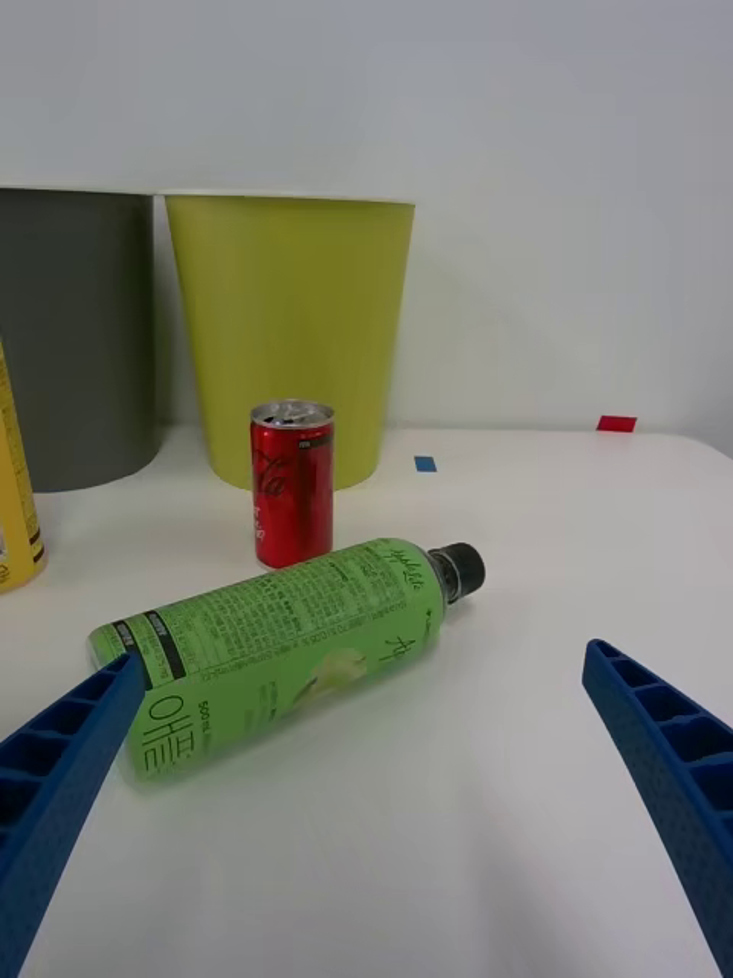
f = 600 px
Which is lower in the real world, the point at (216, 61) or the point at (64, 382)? point at (64, 382)
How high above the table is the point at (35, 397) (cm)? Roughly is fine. 8
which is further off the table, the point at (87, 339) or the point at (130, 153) point at (130, 153)
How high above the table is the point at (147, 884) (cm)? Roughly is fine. 0
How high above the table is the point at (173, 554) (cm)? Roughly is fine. 0
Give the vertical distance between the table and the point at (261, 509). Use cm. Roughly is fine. 5
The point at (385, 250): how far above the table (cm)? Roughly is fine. 19
